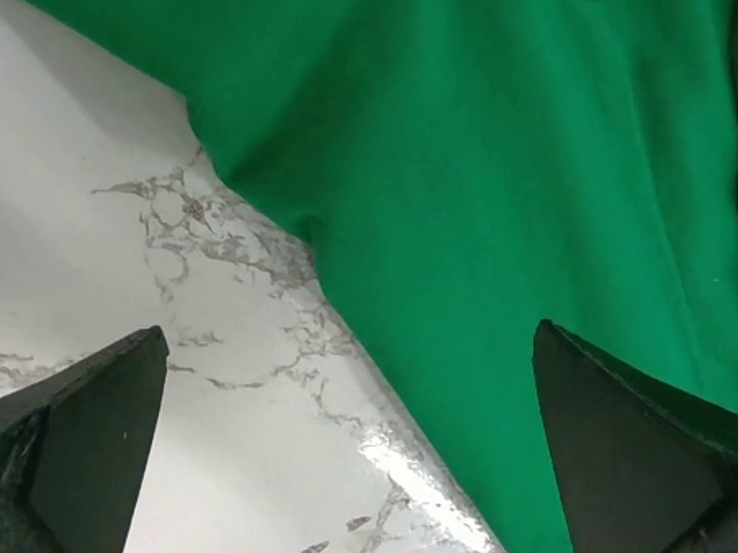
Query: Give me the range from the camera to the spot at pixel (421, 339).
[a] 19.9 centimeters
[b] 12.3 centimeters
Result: a
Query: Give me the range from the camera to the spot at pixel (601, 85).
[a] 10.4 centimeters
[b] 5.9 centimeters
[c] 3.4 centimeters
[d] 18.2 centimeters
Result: d
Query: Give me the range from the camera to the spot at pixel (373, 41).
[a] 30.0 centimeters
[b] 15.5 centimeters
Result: b
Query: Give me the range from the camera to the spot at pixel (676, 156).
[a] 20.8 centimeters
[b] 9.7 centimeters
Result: a
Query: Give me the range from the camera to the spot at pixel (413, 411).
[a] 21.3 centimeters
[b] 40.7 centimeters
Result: a
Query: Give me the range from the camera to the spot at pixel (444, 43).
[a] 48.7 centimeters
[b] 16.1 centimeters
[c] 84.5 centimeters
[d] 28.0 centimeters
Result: b
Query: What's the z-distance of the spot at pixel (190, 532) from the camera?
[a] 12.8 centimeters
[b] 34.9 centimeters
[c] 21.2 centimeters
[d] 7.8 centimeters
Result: c
